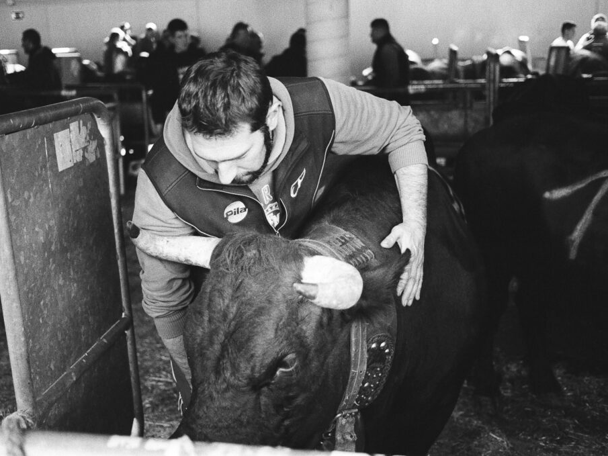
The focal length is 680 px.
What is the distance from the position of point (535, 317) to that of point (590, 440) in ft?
2.99

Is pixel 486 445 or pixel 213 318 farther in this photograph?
pixel 486 445

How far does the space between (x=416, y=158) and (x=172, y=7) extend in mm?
17021

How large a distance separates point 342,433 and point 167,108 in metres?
7.71

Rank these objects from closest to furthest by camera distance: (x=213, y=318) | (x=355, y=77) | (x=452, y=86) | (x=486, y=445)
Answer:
(x=213, y=318), (x=486, y=445), (x=452, y=86), (x=355, y=77)

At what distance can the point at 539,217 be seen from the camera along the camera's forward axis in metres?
4.09

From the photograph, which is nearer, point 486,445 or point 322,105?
point 322,105

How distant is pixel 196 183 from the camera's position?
236cm

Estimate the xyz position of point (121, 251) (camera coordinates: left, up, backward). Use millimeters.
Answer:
(767, -99, -2833)

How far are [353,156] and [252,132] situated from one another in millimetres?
915

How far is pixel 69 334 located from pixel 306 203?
99 cm

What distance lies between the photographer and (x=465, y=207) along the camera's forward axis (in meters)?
4.36

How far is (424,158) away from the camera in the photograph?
2.67 meters

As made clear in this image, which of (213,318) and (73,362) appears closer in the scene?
(213,318)

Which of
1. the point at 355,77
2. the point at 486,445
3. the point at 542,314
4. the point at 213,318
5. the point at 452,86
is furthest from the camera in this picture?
the point at 355,77

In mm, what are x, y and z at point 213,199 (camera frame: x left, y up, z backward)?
(320, 100, -2399)

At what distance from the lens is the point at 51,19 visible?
18772 mm

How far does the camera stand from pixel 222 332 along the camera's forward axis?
5.97 feet

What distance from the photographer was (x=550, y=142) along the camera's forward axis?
414 centimetres

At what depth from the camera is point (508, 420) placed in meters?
3.77

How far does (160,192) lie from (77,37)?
59.2 feet

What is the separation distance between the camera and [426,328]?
258cm

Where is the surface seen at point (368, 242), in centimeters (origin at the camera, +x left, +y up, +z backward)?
(-23, -5, -237)
